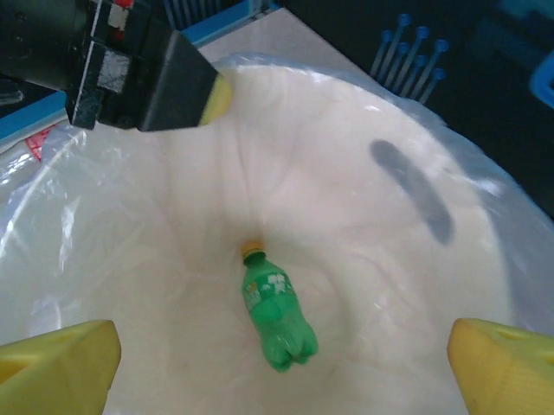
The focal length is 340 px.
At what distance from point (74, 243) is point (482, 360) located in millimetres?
228

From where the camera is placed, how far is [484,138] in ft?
1.74

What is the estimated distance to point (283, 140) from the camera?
0.29 metres

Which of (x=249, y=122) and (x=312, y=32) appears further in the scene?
(x=312, y=32)

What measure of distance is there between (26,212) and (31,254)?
0.03 m

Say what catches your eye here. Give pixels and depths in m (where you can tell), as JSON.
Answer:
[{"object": "round cream-white plastic bin", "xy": [346, 156], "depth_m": 0.272}, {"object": "green plastic bottle", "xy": [277, 318]}]

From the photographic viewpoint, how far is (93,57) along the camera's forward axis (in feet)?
0.50

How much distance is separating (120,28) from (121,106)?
0.134 ft

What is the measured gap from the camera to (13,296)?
180mm

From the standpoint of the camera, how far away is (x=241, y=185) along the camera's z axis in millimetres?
339

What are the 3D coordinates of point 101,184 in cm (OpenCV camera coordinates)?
(-11.8, -1.8, 22.5)

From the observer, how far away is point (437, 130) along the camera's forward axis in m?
0.21

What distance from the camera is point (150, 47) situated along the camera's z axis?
17.7cm

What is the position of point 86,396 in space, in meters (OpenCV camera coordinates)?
(-0.045, 0.044, 0.079)

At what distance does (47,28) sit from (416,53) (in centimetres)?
53.1

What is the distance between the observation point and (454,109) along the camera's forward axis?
1.778ft

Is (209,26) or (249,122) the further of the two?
(209,26)

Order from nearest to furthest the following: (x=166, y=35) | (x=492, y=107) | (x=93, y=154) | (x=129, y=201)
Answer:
(x=166, y=35)
(x=93, y=154)
(x=129, y=201)
(x=492, y=107)
